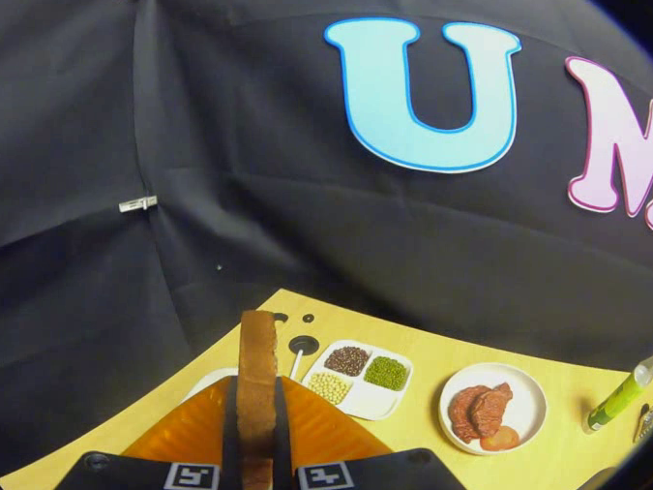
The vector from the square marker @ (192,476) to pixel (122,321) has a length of eighty-three centimetres.
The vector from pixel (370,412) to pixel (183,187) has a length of seventy-one centimetres.
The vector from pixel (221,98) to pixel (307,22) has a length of twenty-eight centimetres.
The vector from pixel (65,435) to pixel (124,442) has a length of fifty-four centimetres.
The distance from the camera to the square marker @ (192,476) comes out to five centimetres.
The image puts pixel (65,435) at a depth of forty-eight centimetres.
